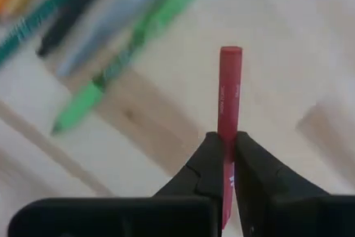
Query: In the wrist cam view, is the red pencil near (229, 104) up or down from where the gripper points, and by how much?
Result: up: 1.9 centimeters
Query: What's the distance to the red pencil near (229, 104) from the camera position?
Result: 9.8 centimeters
